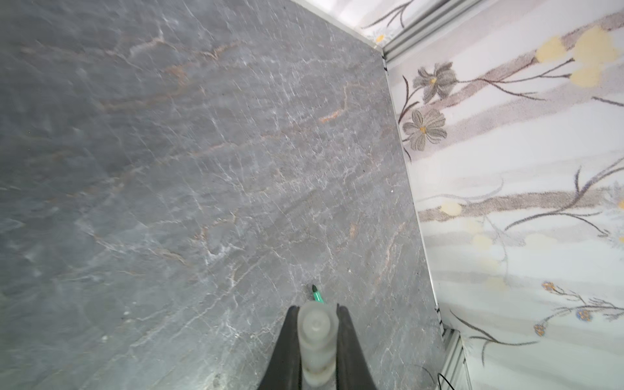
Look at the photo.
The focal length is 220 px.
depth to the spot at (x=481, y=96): 48.1 cm
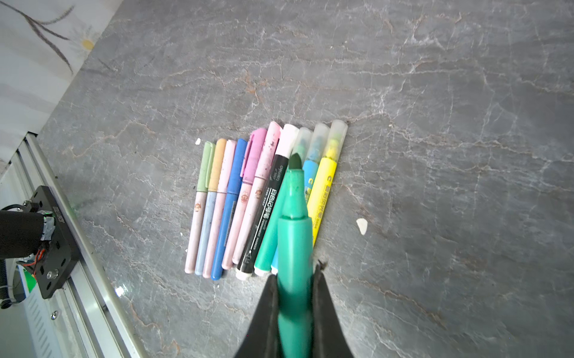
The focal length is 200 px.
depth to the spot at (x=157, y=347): 21.1 cm
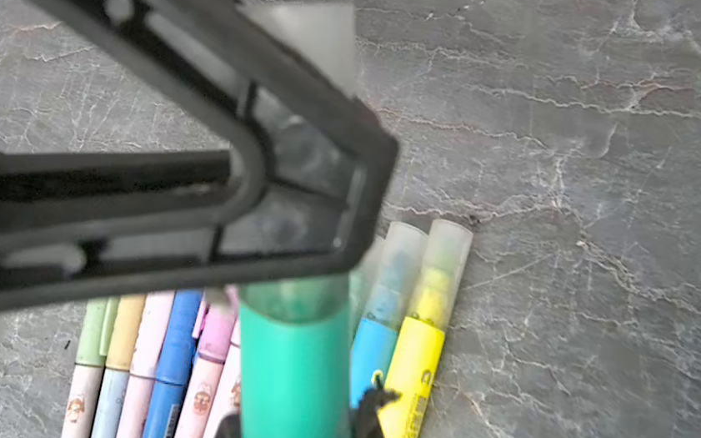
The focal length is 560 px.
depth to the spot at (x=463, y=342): 21.8 cm
